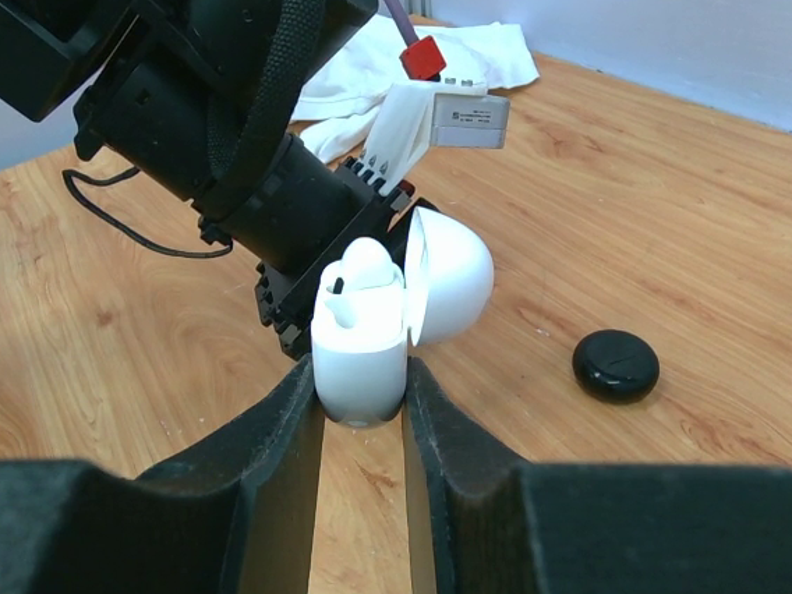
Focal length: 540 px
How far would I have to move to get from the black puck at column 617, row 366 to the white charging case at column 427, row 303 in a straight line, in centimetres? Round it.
About 25 centimetres.
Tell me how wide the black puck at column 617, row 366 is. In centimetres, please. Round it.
About 5 centimetres.
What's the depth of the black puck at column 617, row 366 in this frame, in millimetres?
About 316 millimetres.
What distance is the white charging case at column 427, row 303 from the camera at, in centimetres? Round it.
About 10 centimetres.
